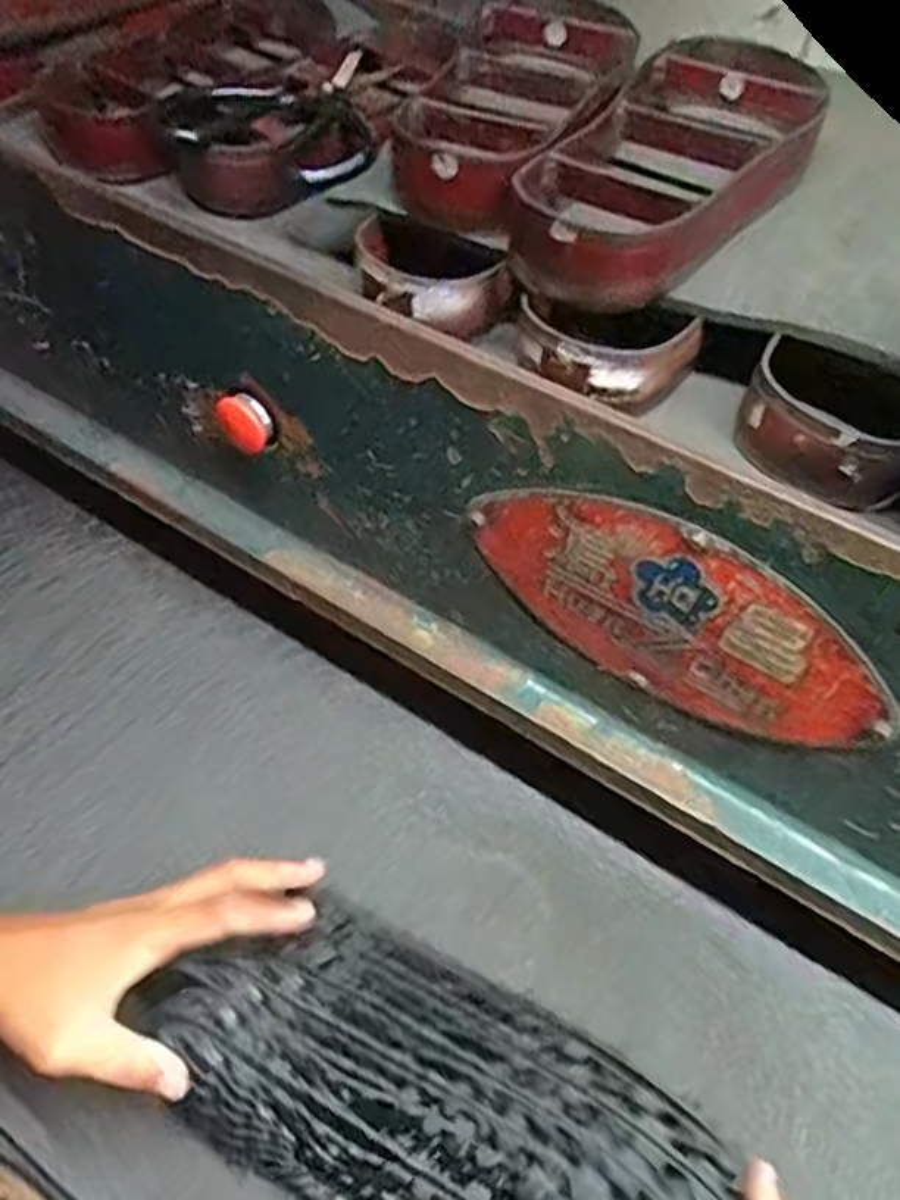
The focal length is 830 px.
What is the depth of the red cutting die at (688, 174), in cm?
44.9
